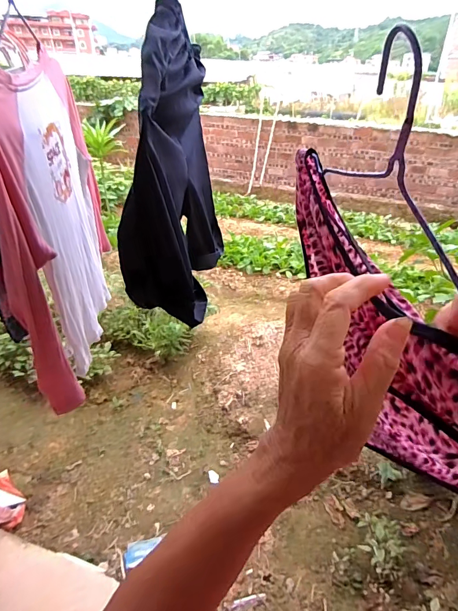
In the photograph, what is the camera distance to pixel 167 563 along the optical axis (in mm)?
256

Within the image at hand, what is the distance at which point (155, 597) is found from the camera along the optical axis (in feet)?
0.824

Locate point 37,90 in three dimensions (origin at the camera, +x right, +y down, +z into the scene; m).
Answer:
(-0.271, -0.309, 0.515)

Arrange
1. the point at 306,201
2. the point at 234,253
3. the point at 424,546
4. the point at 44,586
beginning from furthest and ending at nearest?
the point at 234,253
the point at 424,546
the point at 44,586
the point at 306,201

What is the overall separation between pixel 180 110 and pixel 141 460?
161.3 centimetres

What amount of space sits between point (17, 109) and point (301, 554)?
63.65 inches

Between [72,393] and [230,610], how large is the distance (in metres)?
1.124

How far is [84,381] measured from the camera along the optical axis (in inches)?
74.43

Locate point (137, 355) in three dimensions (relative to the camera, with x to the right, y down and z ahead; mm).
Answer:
(-497, 267, 2105)

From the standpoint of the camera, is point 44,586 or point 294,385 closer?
point 294,385

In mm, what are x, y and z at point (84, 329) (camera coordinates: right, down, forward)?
(-254, 39, 673)

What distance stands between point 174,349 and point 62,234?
149.2 cm

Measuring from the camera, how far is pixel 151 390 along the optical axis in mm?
1973

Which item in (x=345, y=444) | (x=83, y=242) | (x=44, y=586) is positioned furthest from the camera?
(x=44, y=586)

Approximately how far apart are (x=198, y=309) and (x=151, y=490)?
1.423m

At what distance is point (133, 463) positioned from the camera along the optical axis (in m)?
1.704

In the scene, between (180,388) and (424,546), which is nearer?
(424,546)

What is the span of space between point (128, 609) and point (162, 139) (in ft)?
1.199

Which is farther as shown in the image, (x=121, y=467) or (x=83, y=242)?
(x=121, y=467)

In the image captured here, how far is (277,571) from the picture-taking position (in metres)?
1.376

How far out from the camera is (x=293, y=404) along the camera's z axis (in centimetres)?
22.7

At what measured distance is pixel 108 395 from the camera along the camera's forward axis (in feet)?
6.408

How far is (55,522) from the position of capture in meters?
1.506
